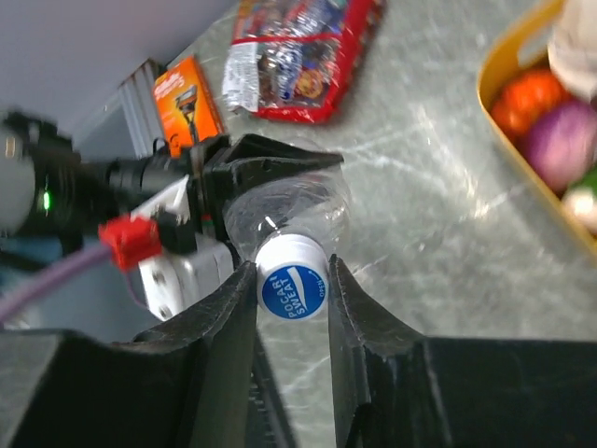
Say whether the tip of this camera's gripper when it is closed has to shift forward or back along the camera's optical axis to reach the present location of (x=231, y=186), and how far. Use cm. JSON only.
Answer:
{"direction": "forward", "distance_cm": 5.9}

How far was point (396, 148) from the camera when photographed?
46.6cm

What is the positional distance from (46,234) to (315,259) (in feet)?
0.603

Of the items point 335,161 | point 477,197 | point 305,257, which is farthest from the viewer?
point 477,197

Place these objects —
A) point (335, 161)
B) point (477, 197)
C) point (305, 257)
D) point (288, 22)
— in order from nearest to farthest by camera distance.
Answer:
point (305, 257)
point (335, 161)
point (477, 197)
point (288, 22)

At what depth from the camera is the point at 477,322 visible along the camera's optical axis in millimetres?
400

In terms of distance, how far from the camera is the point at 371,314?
3.59 inches

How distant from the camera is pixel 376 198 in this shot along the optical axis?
1.541ft

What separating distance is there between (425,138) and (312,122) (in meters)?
0.162

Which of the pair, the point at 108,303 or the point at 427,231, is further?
the point at 108,303

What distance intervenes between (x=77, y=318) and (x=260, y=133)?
0.514 meters

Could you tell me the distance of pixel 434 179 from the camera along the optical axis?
0.441 meters

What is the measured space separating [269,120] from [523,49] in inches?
13.46

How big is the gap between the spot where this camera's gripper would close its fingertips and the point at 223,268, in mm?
39

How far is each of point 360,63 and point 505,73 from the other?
0.209 metres

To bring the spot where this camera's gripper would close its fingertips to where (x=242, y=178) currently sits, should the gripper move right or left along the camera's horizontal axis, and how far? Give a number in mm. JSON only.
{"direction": "left", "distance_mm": 31}

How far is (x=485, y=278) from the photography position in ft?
1.318

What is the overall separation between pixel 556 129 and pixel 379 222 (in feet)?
0.708

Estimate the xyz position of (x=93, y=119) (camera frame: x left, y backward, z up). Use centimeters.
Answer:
(44.5, -76.4, 21.4)

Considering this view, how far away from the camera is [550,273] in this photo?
0.375 m

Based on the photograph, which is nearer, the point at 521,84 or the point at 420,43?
the point at 521,84

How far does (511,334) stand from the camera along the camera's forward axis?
0.385 meters

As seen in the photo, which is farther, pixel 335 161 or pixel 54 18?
pixel 54 18

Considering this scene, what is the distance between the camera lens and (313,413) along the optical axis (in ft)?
0.097

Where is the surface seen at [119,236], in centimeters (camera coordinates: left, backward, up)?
(7.4, -14.6, -0.6)

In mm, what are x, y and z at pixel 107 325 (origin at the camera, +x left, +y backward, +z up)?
(360, -663, -188)

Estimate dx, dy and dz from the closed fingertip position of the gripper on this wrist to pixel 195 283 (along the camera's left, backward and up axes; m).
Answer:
(0.043, -0.013, -0.009)
